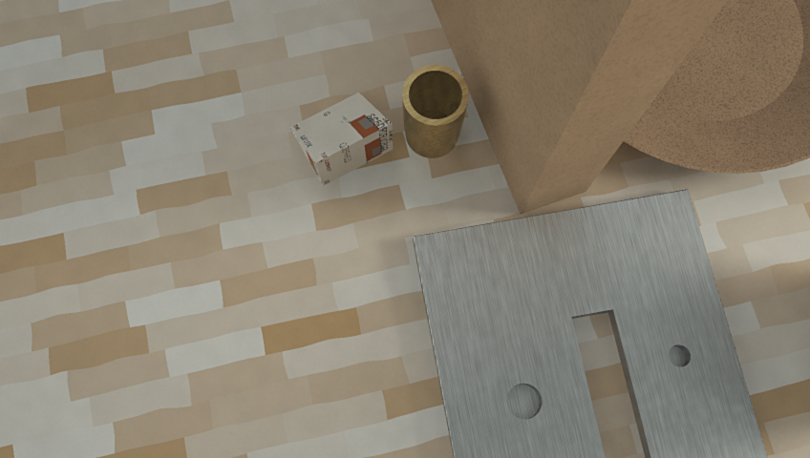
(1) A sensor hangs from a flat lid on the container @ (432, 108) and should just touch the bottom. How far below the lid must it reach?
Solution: 4cm
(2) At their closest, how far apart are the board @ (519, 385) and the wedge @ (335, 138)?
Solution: 5cm
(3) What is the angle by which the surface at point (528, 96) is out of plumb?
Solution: 0 deg
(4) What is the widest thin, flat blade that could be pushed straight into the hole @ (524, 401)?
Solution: 2cm
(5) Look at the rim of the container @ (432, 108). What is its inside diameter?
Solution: 3cm
